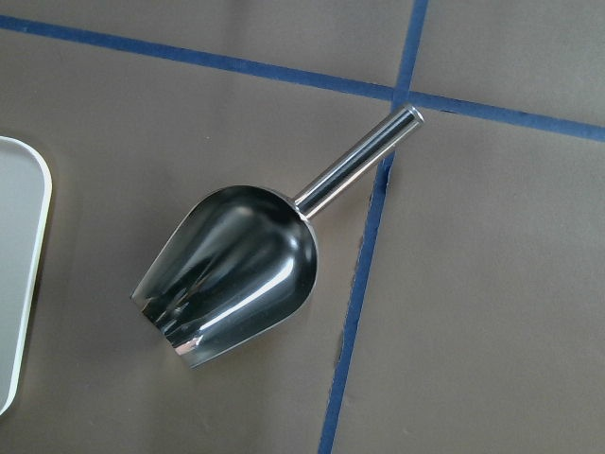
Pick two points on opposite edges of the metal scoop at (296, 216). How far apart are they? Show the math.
True size ≈ 23.8 cm
Edge pixels: (158, 328), (422, 116)
Size in pixels = √((422 - 158)² + (328 - 116)²) = 339 px
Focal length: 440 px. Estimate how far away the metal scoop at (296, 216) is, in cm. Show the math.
Depth = focal length · true size / size in pixels = 440 · 23.8 / 339 = 30.9 cm
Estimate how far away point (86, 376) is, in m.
0.342
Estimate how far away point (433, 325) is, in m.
0.326
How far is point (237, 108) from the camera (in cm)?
32.7
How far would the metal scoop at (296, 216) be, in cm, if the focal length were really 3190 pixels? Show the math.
Depth = focal length · true size / size in pixels = 3190 · 23.8 / 339 = 224.0 cm
